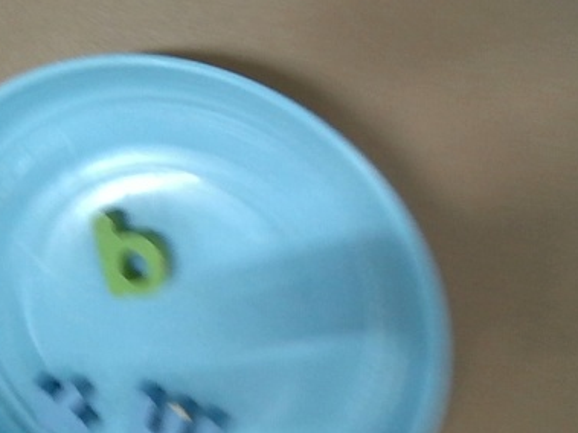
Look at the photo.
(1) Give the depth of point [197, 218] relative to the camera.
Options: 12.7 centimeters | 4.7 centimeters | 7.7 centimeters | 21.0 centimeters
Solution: 21.0 centimeters
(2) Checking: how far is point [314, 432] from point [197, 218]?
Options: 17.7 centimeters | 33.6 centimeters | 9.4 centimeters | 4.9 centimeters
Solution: 9.4 centimeters
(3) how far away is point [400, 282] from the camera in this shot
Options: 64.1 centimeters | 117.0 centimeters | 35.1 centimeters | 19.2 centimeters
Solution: 19.2 centimeters
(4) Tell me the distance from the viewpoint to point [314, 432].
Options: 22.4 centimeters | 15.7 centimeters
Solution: 22.4 centimeters
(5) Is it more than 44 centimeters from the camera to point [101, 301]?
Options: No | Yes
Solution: No
